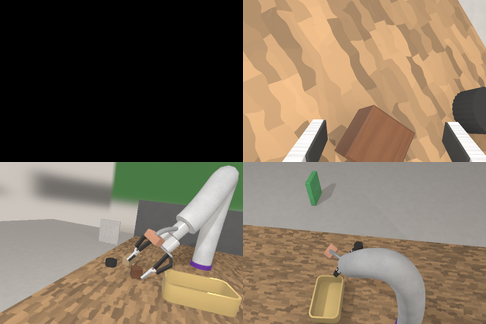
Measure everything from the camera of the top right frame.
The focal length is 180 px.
**Quick one: depth of the cap seen at <479, 111>?**
about 157 mm

**How much lateral travel brings the tool tip in line with the cap seen at <479, 111>?**
85 mm to the right

